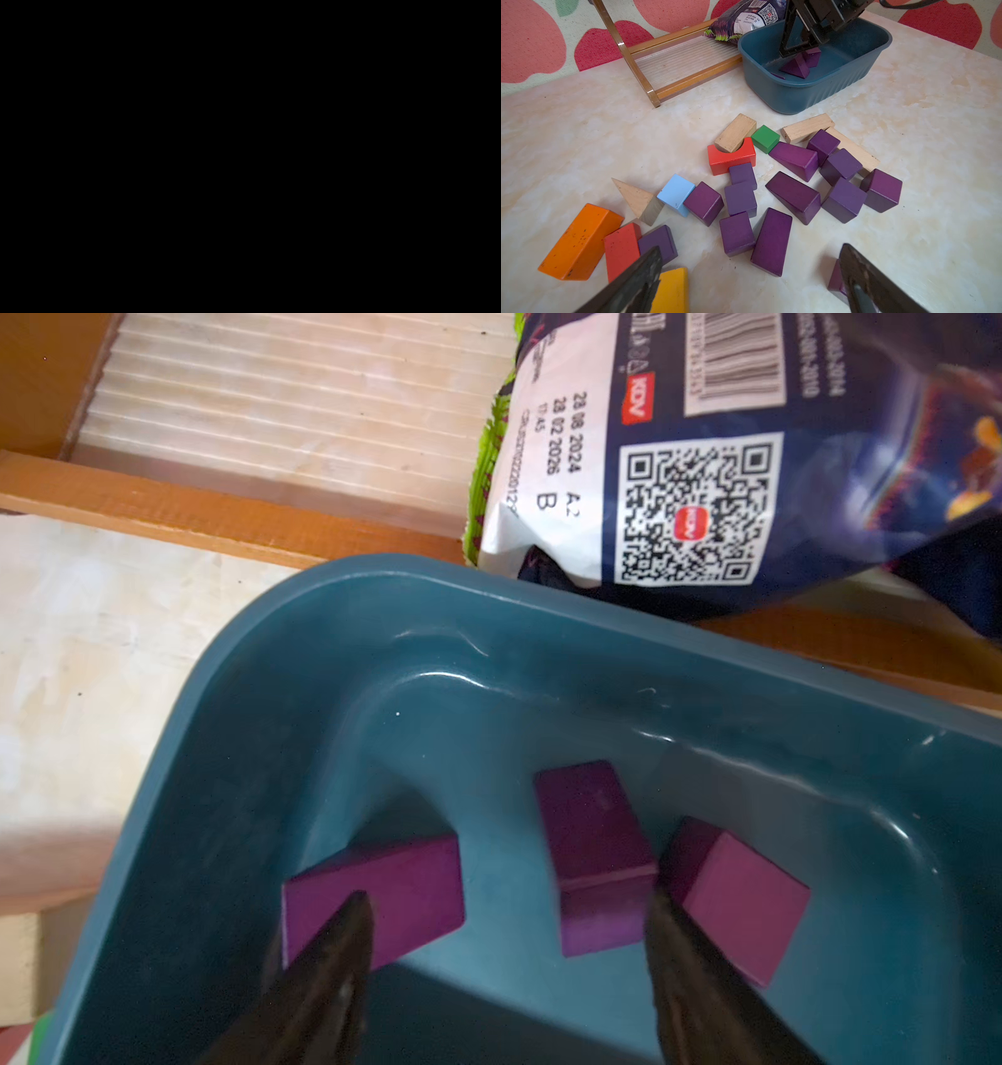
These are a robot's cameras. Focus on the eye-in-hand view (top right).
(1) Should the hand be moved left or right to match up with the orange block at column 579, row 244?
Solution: Horizontally, the orange block at column 579, row 244 is offset from the gripper to the left.
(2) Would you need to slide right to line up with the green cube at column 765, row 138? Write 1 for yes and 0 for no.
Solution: 1
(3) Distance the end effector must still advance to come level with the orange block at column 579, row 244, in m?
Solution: The forward offset of the orange block at column 579, row 244 from the gripper's fingertips along the tool axis is 0.047 m.
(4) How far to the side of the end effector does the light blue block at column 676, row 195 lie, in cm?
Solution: The left-right offset of the light blue block at column 676, row 195 with respect to the end effector is 7.7 cm left.
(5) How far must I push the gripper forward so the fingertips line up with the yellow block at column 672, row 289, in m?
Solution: The fingertips would come level with the yellow block at column 672, row 289 after a forward move of 0.024 m.
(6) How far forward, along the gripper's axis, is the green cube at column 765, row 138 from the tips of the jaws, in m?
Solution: The forward distance from the fingertips along the approach axis to the green cube at column 765, row 138 is 0.163 m.
